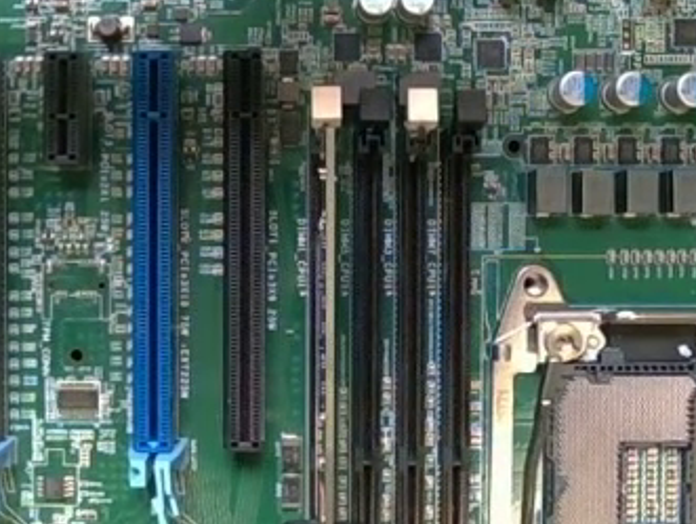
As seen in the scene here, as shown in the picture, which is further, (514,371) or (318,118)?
(514,371)

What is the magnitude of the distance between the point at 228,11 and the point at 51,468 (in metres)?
0.116

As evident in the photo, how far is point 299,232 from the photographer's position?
19.4cm

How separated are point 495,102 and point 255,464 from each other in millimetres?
102

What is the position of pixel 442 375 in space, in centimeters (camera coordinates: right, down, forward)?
(2.2, 2.6, 19.7)

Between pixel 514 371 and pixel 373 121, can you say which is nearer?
pixel 373 121

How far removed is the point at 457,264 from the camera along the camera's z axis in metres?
0.196

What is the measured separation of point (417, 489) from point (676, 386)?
0.065 m

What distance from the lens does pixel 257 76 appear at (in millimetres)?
187

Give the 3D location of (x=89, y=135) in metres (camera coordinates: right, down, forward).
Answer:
(-0.060, -0.029, 0.186)

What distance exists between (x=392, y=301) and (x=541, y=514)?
0.061 metres

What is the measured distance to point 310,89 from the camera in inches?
7.64

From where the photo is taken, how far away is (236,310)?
0.191 m

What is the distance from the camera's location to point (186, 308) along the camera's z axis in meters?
0.192

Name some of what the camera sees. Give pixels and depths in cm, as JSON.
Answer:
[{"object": "open CPU socket", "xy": [644, 493], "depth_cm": 20.2}]

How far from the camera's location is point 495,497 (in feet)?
0.653

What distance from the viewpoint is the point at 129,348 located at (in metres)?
0.192
